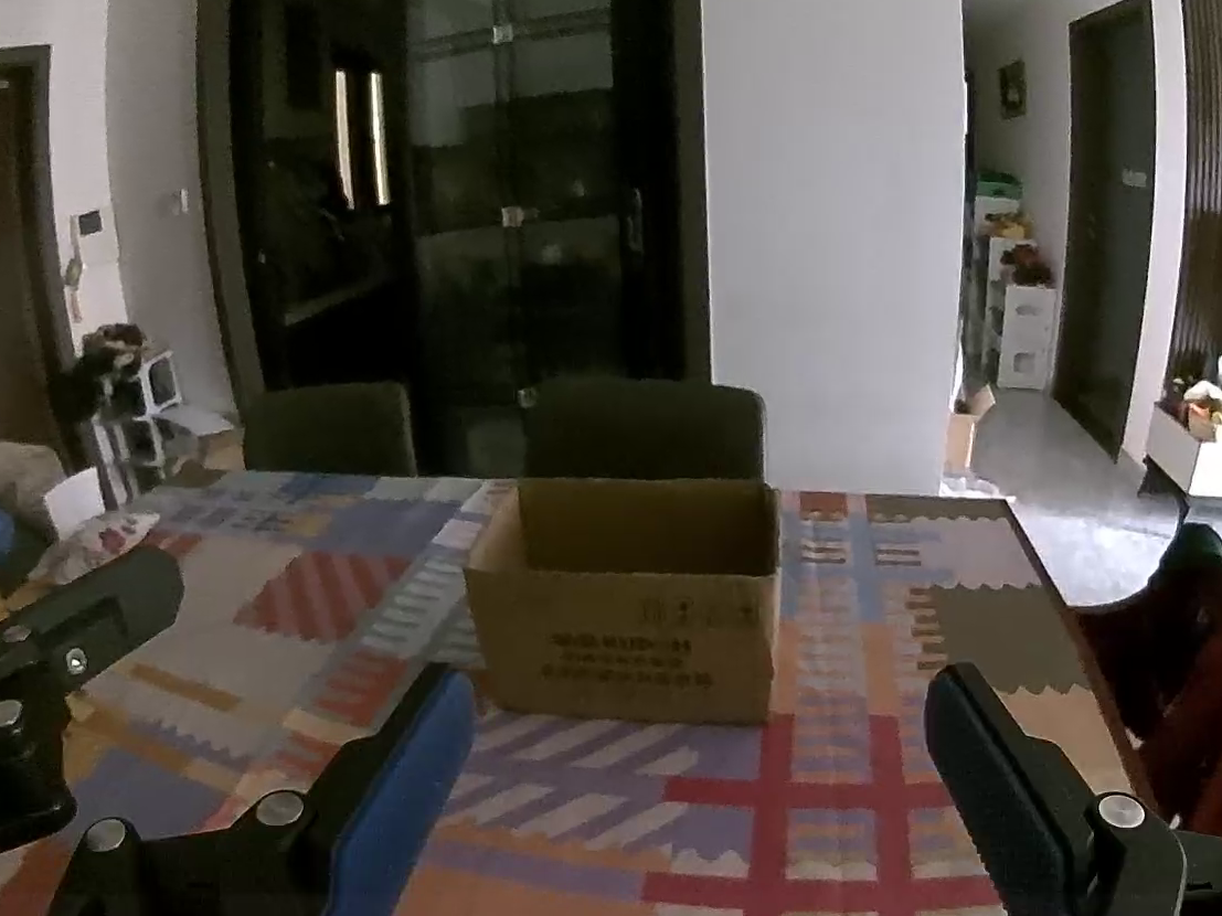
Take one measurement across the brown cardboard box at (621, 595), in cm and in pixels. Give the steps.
Actual span ≈ 20.5 cm
Edge pixels: (621, 718), (622, 480)
Apparent span = √((622 - 621)² + (718 - 480)²) = 238 px
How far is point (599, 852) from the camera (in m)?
0.42
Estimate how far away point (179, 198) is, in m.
1.56
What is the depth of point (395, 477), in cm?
98.4
